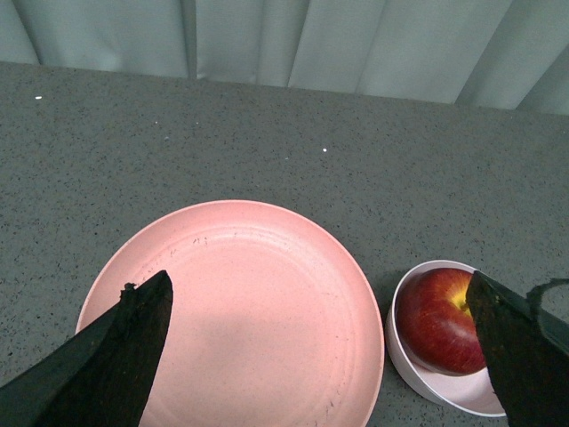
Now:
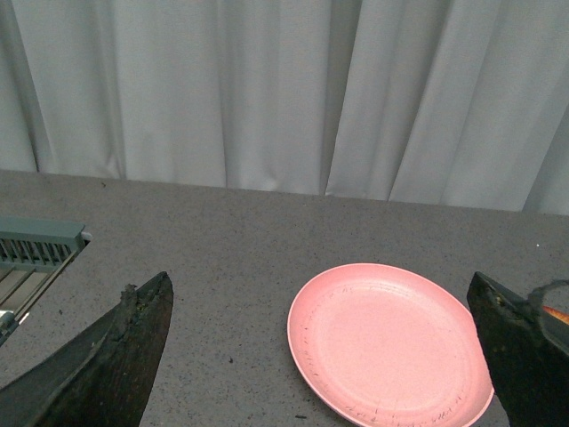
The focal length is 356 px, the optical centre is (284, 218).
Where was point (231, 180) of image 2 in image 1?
[47, 51]
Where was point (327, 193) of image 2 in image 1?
[199, 75]
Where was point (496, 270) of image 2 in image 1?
[411, 193]
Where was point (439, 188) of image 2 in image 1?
[355, 70]
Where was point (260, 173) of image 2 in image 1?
[89, 41]
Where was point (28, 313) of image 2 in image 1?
out of view
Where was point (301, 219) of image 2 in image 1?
[154, 119]
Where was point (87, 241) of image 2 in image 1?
out of view
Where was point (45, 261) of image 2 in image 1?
out of view
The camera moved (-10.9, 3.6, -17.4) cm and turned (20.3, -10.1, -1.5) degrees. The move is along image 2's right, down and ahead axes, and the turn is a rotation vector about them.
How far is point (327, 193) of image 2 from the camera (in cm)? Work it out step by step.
In image 1: (199, 75)
Lens distortion: small
With the camera's turn undone = (199, 75) rotated by (-20.3, 10.1, 1.5) degrees = (269, 209)
Disparity in x = 269 - 327 = -58 px
Pixels from centre = 269 - 284 = -15 px
Depth = (focal length · move right - pixels from centre · move ahead) / disparity = (356 · (-10.9) - (-15) · (-17.4)) / (-58) = (-3880.4 - 261) / (-58) = -4141.4 / (-58) = 71.4 cm
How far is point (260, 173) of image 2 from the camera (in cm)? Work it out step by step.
In image 1: (89, 41)
Lens distortion: small
With the camera's turn undone = (89, 41) rotated by (-20.3, 10.1, 1.5) degrees = (181, 183)
Disparity in x = 181 - 260 = -79 px
Pixels from centre = 181 - 284 = -103 px
Depth = (focal length · move right - pixels from centre · move ahead) / disparity = (356 · (-10.9) - (-103) · (-17.4)) / (-79) = (-3880.4 - 1792.2) / (-79) = -5672.6 / (-79) = 71.8 cm
